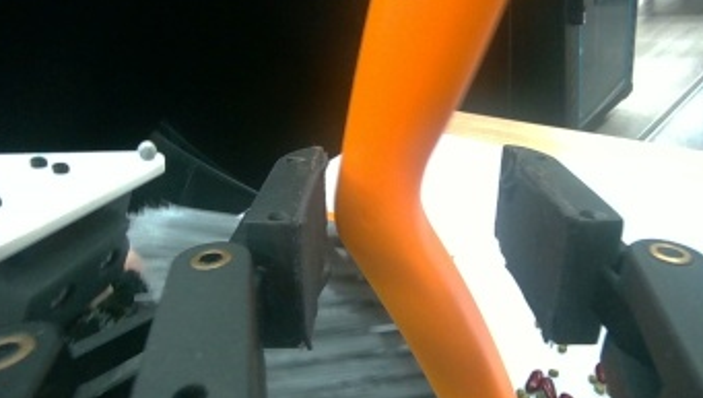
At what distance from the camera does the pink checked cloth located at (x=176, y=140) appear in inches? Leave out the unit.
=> not found
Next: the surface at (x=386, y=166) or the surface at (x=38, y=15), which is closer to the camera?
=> surface at (x=386, y=166)
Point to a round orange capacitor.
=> no round orange capacitor in view
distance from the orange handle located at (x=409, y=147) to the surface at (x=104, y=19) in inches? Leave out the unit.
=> 42.8
